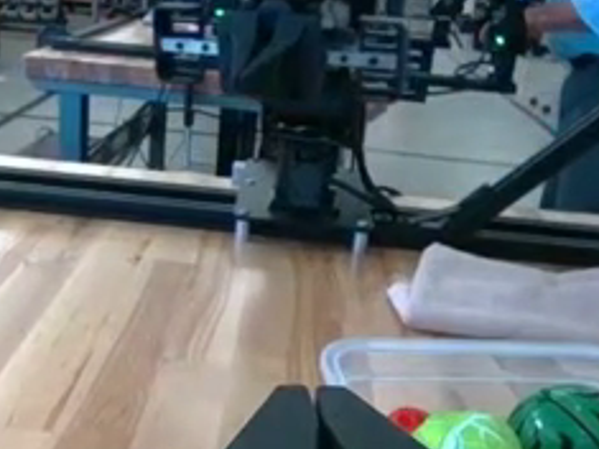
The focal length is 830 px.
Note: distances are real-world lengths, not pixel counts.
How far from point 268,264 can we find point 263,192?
0.382ft

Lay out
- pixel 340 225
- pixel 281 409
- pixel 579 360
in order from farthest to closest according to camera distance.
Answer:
pixel 340 225, pixel 579 360, pixel 281 409

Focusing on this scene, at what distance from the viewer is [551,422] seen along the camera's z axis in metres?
0.378

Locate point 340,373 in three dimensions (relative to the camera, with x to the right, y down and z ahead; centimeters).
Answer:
(2.4, 8.9, 48.6)

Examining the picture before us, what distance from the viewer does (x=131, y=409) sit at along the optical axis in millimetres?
439

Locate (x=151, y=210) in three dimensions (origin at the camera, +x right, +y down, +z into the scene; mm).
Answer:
(-138, -12, 765)

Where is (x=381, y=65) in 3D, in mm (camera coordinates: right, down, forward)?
(58, -113, 608)

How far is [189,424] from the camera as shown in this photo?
43.2 centimetres

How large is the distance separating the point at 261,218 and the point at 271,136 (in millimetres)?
76

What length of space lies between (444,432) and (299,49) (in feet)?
1.222

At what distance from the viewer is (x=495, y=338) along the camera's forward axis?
60.5 centimetres

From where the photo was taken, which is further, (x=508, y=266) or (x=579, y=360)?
(x=508, y=266)

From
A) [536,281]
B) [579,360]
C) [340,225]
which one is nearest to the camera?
[579,360]

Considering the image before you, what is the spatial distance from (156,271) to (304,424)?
0.568 meters

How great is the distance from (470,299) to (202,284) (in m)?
0.204

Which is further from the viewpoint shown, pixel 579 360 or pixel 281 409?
pixel 579 360

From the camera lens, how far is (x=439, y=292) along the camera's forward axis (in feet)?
2.072

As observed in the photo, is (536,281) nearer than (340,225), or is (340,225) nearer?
(536,281)

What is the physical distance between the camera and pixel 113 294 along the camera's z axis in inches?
23.44

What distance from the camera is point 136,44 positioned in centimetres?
198.4

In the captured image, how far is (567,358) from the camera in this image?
21.30 inches

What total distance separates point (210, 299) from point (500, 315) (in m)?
0.214

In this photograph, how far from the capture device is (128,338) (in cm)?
52.7
